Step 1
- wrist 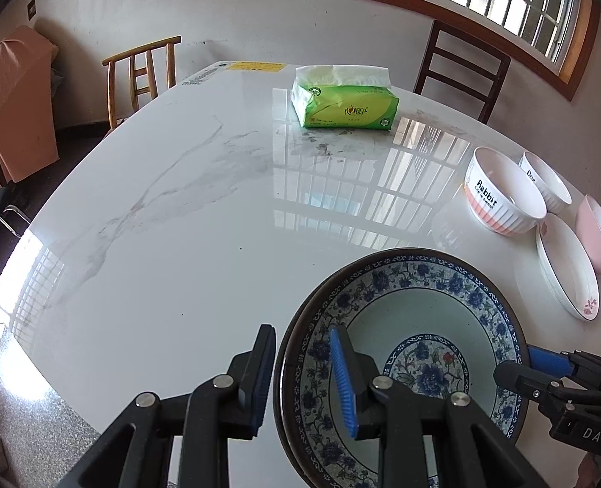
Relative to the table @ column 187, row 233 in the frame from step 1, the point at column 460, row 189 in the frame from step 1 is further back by 6.8 cm.
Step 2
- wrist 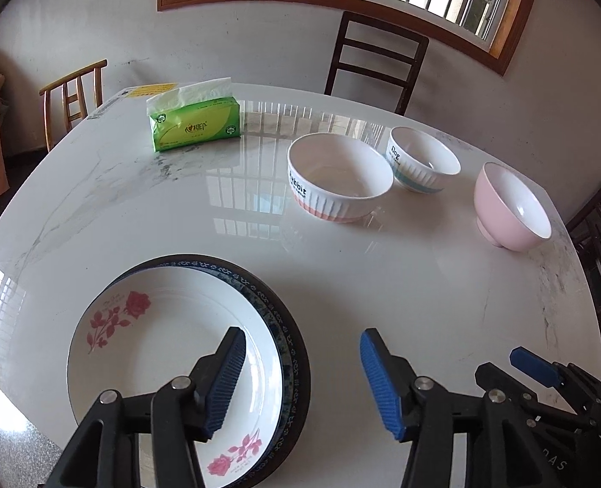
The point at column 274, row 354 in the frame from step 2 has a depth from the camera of 16.2 cm.
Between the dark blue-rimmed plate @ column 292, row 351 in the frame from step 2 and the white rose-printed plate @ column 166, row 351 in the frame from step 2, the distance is 10.3 cm.
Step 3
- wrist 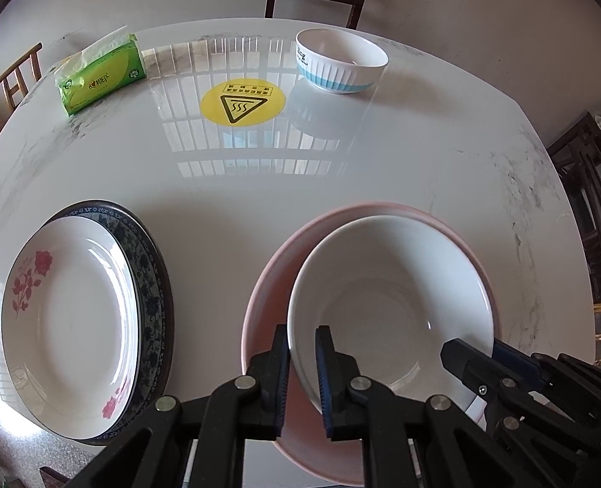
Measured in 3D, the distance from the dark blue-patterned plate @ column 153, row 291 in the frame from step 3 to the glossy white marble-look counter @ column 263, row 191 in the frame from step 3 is 12.4 cm.
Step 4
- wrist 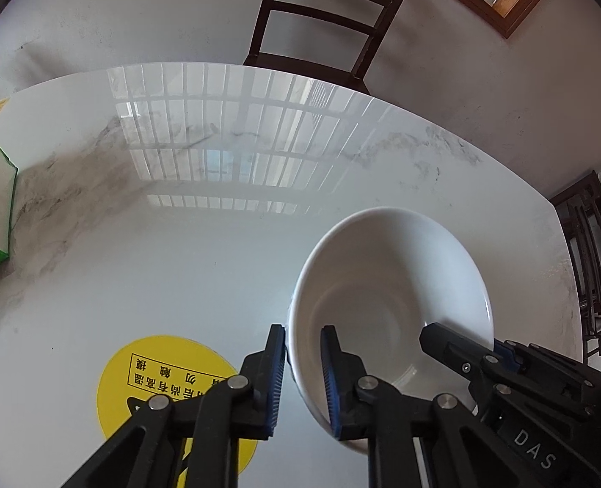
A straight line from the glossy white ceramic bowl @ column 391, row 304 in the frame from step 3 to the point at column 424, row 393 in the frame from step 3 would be 6.6 cm long.
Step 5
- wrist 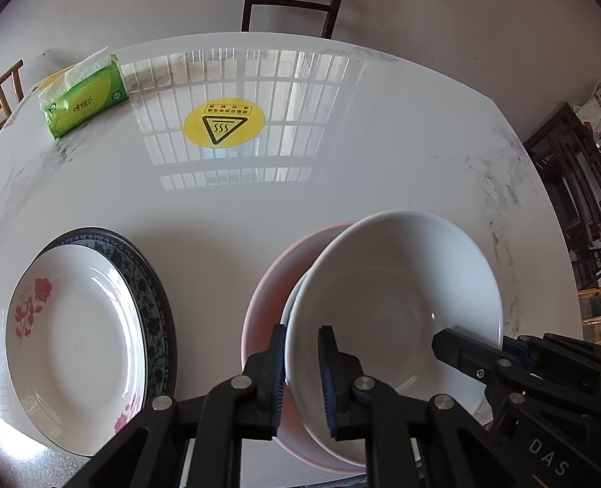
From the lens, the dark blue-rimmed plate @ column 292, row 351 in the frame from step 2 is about 18.1 cm away.
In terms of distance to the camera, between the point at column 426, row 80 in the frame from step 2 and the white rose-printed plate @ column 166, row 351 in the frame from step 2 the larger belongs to the point at column 426, row 80 in the frame from step 2.
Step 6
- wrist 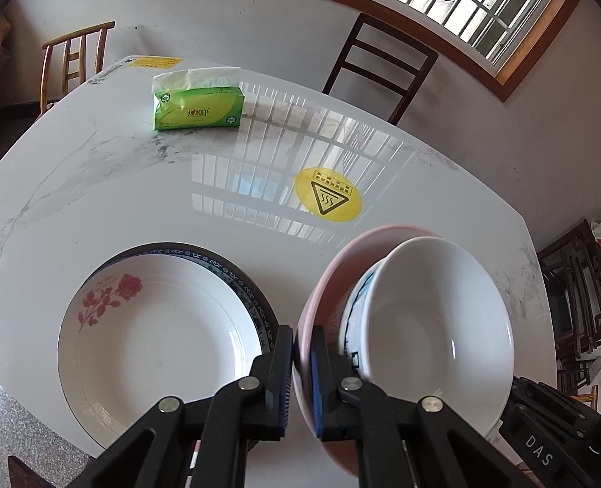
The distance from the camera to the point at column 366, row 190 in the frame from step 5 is 27.4 cm.
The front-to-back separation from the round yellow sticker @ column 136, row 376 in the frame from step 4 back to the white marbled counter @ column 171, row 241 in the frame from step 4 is 3.7 cm.
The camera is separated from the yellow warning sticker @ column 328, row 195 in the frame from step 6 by 35.1 cm.
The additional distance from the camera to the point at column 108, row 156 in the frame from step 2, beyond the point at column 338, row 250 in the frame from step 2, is 5.4 cm.
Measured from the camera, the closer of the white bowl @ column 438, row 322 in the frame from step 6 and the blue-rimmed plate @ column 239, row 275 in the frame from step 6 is the white bowl.
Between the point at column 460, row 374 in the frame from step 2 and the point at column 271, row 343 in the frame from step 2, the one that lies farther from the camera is the point at column 460, row 374 in the frame from step 2.
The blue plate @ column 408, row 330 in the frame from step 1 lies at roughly 17.2 cm from the camera.
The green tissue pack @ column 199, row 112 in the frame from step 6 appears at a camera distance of 31.6 cm.
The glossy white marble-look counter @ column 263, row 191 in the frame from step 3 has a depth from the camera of 22.4 cm.
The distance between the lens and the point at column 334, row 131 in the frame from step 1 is 33.3 cm.
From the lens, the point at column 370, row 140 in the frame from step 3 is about 26.8 cm away.
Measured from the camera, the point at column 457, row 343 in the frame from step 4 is 11.1 cm away.
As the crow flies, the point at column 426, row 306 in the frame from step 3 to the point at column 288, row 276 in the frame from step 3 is 10.0 cm.
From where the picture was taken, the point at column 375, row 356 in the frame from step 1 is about 16.0 cm away.
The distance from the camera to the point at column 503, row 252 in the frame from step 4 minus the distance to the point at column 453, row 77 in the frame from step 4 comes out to -46.1 cm.
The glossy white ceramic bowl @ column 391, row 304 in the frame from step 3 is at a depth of 16.6 cm.
